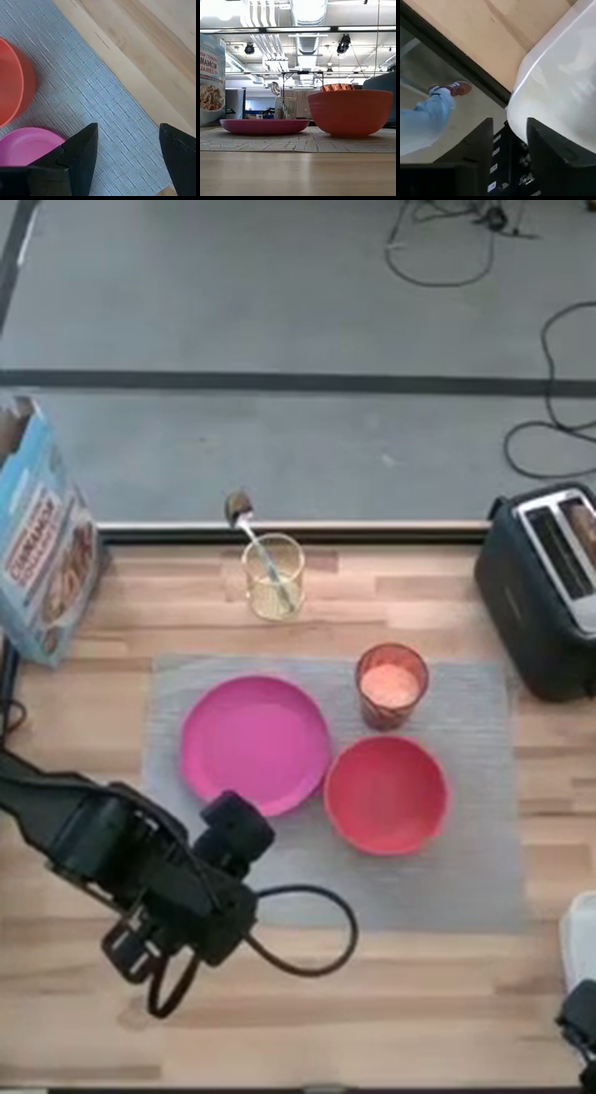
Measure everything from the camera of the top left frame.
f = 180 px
<question>Exercise: find the lateral displacement from the fingertips to the plate at (25, 149).</question>
<answer>From here, 17.9 cm to the left.</answer>
<question>how far ahead along the gripper direction is the plate at (25, 149)</question>
<answer>It's 18.5 cm.</answer>
